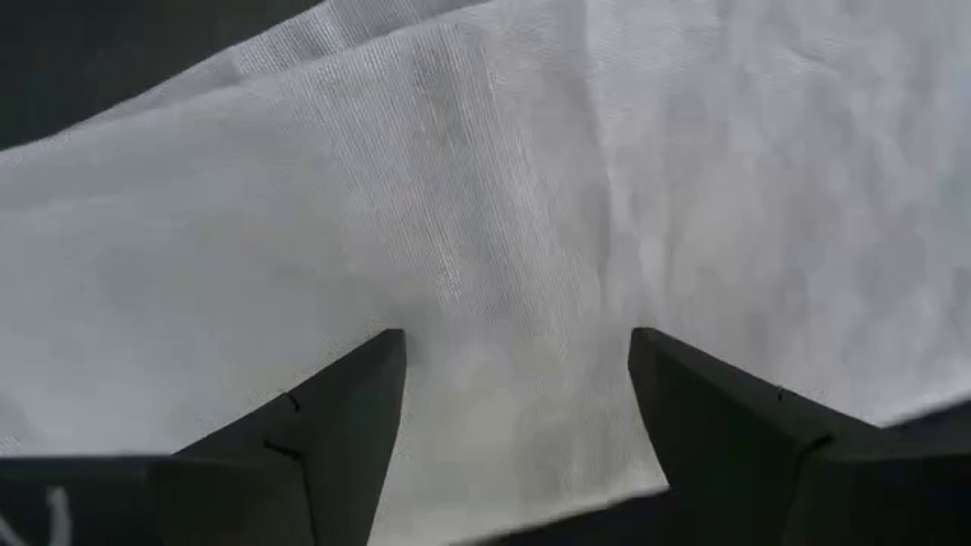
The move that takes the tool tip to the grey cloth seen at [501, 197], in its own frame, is 1 cm to the left, 3 cm up and 1 cm forward.
